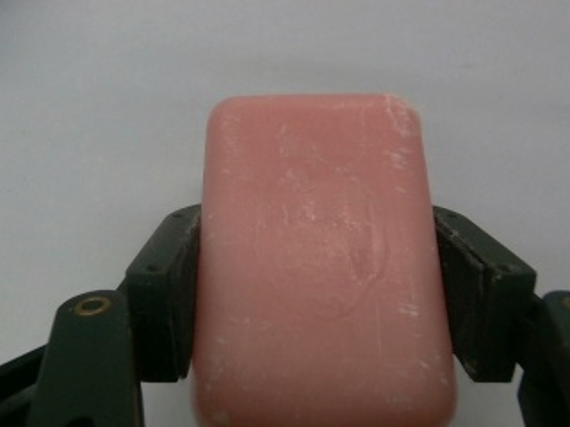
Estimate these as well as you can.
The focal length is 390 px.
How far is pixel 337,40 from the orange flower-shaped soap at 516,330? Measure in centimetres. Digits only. no orange flower-shaped soap in this image
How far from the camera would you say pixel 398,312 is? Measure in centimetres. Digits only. 7.4
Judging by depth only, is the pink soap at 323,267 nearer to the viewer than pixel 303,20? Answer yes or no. yes
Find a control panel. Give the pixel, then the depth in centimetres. not in the image
